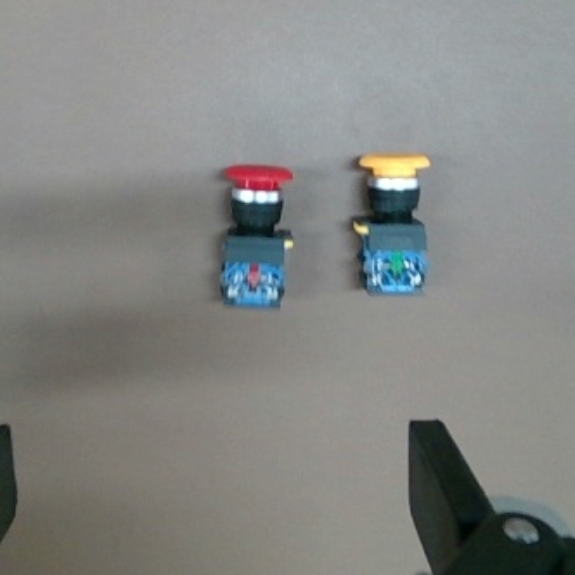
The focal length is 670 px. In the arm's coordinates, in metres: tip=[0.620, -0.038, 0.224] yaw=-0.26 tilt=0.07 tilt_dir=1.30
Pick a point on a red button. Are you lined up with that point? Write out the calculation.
Red button: at (255, 241)
Where the gripper would land: (231, 281)
Gap right in the picture ≈ 0.014 m
Gap up in the picture ≈ 0.022 m
Picture right, in the arm's axes = (cos(yaw), sin(yaw)) = (cos(-0.26), sin(-0.26)) = (0.966, -0.257)
Picture up, in the arm's axes = (-sin(yaw), cos(yaw)) = (0.257, 0.966)
Move = gap right × picture right + gap up × picture up = 0.014 × (0.966, -0.257) + 0.022 × (0.257, 0.966) = (0.019, 0.018) m
Target = tip + move = (0.620, -0.038) + (0.019, 0.018) = (0.639, -0.020) m
Length of the move = √(0.019² + 0.018²) = 0.026 m
Lined up (within 0.02 m)? 0.026 ≥ 0.02, so no
